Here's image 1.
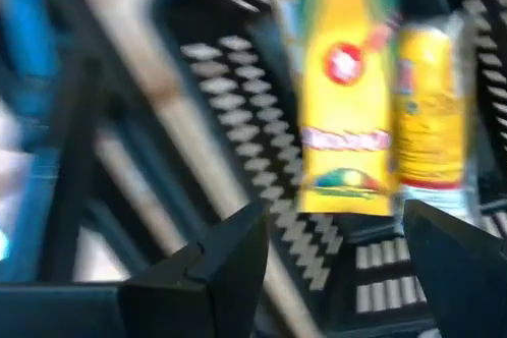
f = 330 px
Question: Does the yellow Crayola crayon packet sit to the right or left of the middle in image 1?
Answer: right

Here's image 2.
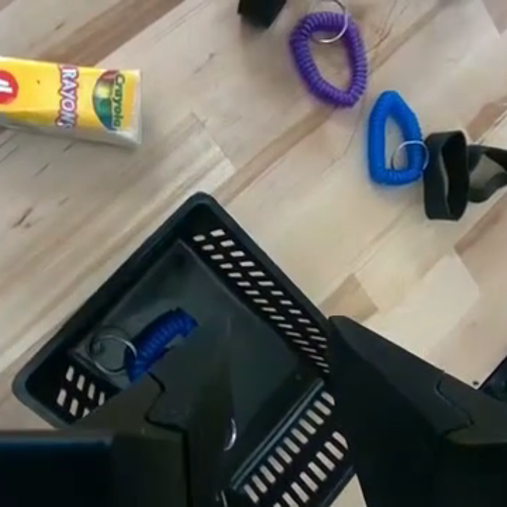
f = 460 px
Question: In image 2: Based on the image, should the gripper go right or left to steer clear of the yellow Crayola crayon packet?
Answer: right

